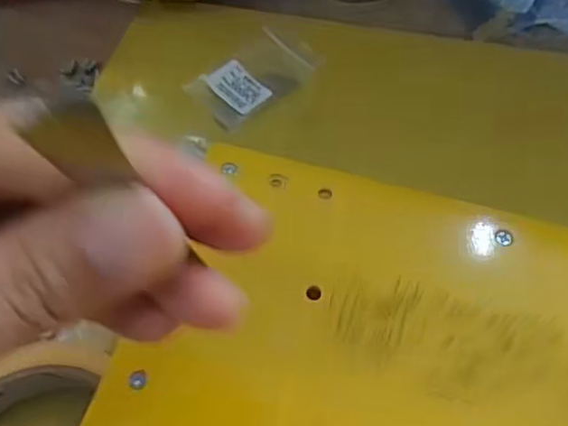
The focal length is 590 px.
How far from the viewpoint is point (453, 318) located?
177mm

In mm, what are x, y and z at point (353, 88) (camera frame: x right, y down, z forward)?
(35, -62, 297)

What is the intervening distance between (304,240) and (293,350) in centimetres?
3.7

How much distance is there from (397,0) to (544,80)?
0.094 meters

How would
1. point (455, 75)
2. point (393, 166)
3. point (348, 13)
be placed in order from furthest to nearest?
1. point (348, 13)
2. point (455, 75)
3. point (393, 166)

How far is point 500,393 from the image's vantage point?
16.5 centimetres

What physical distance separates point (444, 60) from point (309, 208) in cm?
15.4

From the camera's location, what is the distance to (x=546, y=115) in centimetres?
28.8

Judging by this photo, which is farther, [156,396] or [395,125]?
[395,125]

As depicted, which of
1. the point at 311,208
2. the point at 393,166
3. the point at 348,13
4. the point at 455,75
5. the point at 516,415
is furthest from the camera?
the point at 348,13

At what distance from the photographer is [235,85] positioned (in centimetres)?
29.9

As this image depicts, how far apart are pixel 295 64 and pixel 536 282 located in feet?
0.572

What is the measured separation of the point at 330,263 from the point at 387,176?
0.309 ft

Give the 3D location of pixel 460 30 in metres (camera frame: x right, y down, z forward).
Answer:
(0.095, -0.098, 0.320)

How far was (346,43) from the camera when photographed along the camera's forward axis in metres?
0.317

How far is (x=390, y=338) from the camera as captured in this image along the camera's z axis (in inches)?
6.84

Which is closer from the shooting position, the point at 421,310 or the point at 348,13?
the point at 421,310

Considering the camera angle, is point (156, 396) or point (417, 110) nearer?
point (156, 396)

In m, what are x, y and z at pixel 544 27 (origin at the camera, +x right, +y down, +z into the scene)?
(0.138, -0.098, 0.317)

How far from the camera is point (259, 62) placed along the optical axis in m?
0.309

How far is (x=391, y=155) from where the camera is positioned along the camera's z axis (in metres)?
0.275

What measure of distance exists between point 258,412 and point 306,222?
0.063 m

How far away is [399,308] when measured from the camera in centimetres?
17.9
